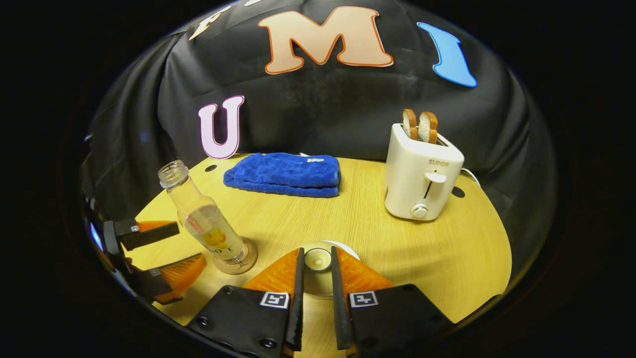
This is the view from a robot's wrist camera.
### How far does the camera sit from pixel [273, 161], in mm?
480 millimetres

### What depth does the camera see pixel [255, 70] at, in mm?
378 millimetres

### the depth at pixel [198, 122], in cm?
55.3 centimetres

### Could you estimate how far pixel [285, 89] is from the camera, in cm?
42.7 centimetres

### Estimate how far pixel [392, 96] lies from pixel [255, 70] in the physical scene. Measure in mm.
449 millimetres

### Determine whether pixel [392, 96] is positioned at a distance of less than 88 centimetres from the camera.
yep

